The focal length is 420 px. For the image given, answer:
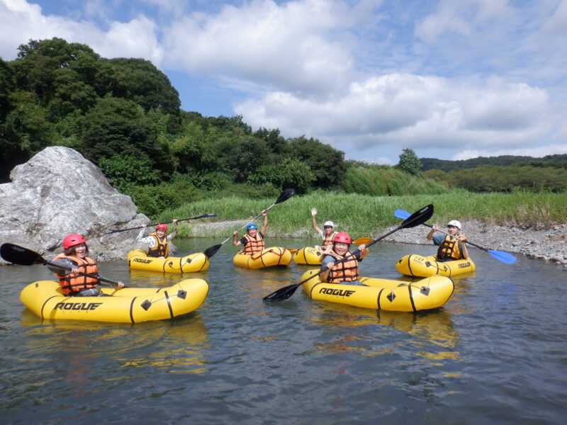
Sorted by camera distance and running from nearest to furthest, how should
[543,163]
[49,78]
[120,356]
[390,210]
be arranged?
[120,356], [390,210], [49,78], [543,163]

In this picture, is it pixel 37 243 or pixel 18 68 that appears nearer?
pixel 37 243

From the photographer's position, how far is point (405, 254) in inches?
408

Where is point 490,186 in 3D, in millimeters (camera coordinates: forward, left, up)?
(38062, -18820, 2356)

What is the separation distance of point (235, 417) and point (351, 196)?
15.3 metres

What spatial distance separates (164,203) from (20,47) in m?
16.5

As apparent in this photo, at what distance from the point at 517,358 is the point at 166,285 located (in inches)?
213

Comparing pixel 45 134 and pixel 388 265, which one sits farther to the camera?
pixel 45 134

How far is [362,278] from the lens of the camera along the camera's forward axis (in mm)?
6371

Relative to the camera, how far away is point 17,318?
534 cm

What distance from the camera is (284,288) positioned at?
599cm

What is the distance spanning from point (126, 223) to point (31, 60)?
63.9ft

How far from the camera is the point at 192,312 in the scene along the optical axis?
5.52 meters

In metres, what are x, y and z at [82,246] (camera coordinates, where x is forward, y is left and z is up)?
(5.45, 2.62, -0.44)

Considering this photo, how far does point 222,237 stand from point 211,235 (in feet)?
2.09

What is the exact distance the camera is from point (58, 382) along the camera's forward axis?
3.56 meters

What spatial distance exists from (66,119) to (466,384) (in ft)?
80.0

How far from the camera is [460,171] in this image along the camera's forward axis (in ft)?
148

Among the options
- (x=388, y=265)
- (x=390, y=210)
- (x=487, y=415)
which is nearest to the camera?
(x=487, y=415)

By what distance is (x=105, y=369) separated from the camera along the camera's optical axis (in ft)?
12.5

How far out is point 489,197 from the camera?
15.1 m

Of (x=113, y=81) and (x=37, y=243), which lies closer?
(x=37, y=243)

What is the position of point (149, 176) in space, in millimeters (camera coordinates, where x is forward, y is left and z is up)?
(19953, 6413, 1709)
